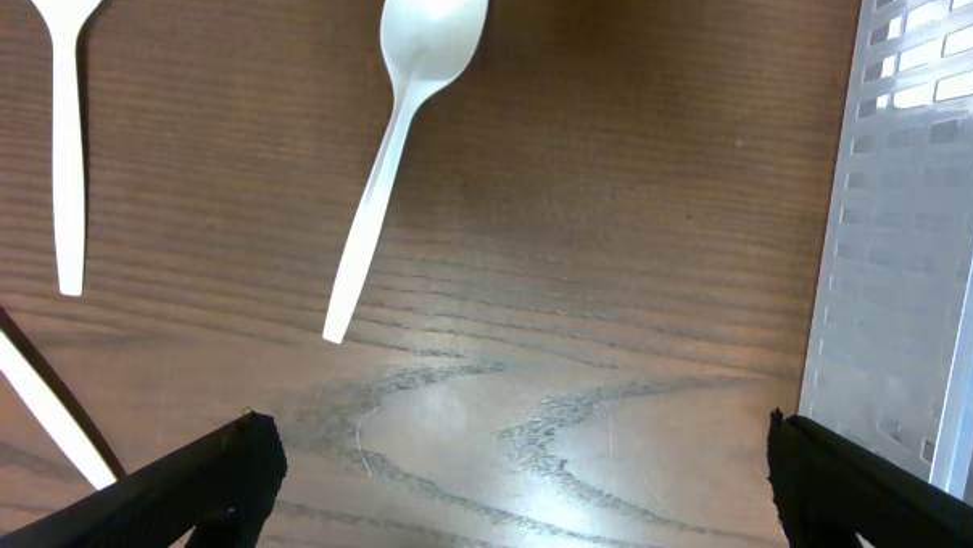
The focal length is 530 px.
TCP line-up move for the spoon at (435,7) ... 3.1 cm to the left, then 7.1 cm up.
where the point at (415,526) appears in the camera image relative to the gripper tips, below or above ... Below.
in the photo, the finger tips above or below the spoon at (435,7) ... Below.
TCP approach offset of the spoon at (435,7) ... 14.9 cm.
